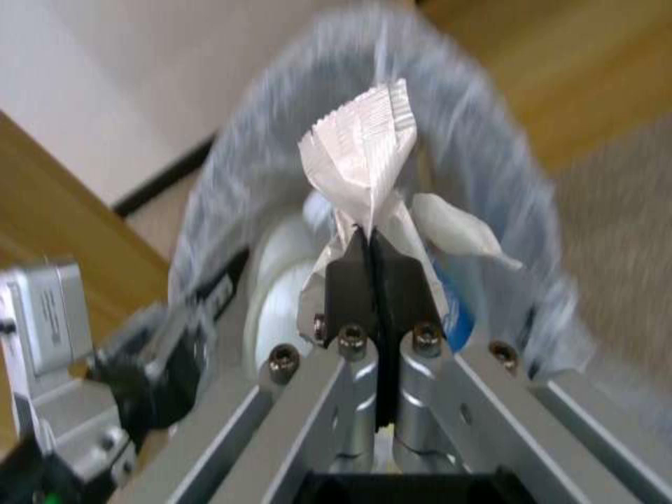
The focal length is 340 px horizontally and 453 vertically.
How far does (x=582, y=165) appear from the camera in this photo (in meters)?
0.503

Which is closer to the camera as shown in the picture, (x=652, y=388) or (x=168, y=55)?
(x=652, y=388)

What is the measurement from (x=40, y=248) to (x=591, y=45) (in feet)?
2.801

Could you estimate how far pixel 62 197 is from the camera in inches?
22.75

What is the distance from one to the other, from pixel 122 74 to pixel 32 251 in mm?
446

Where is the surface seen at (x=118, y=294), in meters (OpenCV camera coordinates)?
(-0.408, 0.062, 0.625)

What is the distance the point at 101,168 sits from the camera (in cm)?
95.0

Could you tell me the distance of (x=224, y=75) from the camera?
0.867 meters

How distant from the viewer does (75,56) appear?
768 millimetres

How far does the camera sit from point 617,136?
497 mm

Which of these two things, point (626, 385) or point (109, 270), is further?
point (109, 270)

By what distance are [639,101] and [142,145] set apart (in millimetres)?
1076

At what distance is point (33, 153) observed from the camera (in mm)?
553

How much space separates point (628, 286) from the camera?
0.420 meters

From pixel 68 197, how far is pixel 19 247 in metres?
0.117

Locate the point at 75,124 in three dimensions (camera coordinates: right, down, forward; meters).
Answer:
(-0.673, -0.239, 0.863)

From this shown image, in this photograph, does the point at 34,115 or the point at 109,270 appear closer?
the point at 109,270

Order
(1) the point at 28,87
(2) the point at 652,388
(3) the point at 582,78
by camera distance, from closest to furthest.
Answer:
(2) the point at 652,388
(3) the point at 582,78
(1) the point at 28,87

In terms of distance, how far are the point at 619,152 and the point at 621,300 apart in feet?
0.575

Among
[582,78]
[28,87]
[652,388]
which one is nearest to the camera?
[652,388]

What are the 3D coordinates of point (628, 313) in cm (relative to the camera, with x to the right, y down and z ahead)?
(34.9, 5.8, 41.0)

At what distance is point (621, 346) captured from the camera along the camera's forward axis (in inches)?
15.75

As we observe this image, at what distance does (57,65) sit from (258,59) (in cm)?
45.3
